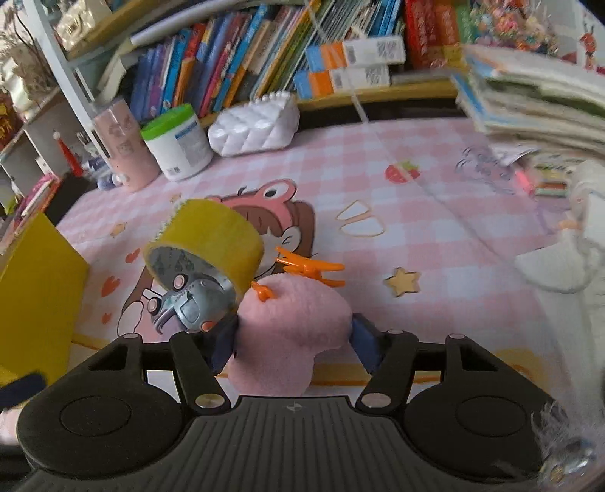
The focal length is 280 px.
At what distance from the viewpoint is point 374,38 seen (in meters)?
0.304

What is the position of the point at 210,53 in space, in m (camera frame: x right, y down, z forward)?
(-0.148, -0.356, 0.402)

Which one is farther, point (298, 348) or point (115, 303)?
point (115, 303)

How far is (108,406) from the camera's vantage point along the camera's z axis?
0.046 metres

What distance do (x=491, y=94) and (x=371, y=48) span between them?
8.62 inches

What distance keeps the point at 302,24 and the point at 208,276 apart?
0.407 meters

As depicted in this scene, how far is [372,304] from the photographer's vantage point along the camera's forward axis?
0.617ft

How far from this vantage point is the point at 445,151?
280mm

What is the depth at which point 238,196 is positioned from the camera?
326 mm

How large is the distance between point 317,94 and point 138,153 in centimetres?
31.5

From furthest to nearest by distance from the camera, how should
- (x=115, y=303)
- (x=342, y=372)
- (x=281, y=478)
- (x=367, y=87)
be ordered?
(x=367, y=87)
(x=115, y=303)
(x=342, y=372)
(x=281, y=478)

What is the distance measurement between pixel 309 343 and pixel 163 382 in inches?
5.37

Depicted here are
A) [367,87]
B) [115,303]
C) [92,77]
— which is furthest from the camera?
[92,77]

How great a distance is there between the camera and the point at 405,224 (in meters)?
0.226

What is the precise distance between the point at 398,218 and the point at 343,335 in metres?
0.146

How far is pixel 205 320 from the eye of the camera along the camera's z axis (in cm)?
18.0

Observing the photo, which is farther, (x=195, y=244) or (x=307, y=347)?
(x=195, y=244)

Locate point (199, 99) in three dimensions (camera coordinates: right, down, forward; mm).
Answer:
(-180, -294, 471)

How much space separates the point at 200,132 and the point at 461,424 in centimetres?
44.0

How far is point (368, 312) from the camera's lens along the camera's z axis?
185mm

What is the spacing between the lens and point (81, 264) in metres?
0.318

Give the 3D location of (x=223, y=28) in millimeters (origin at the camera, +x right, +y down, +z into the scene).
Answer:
(-117, -379, 360)
